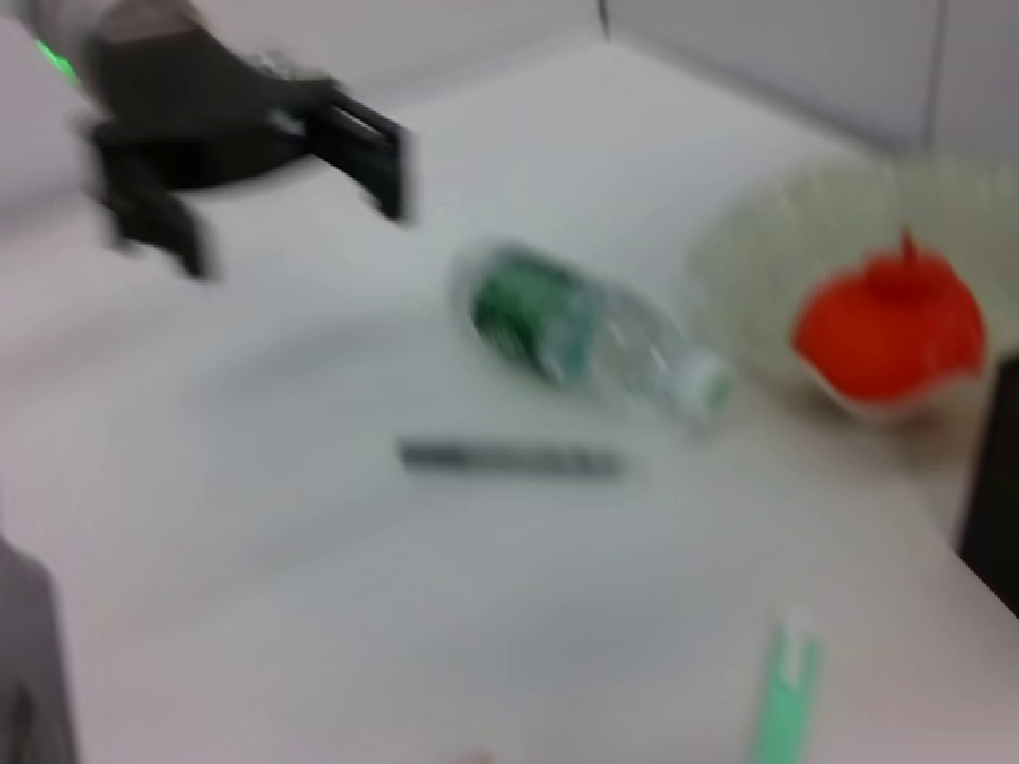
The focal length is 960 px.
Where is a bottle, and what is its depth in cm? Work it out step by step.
Pixel: (581, 333)
Edge pixels: (569, 389), (614, 285)
Apparent span = √((614 - 569)² + (389 - 285)²) = 113 px
Actual span ≈ 6.0 cm
Distance from the camera = focal length · actual span / apparent span = 960 · 6.0 / 113 = 51.0 cm
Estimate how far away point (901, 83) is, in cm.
64.9
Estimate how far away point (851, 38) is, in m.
0.67
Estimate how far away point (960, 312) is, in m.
0.45
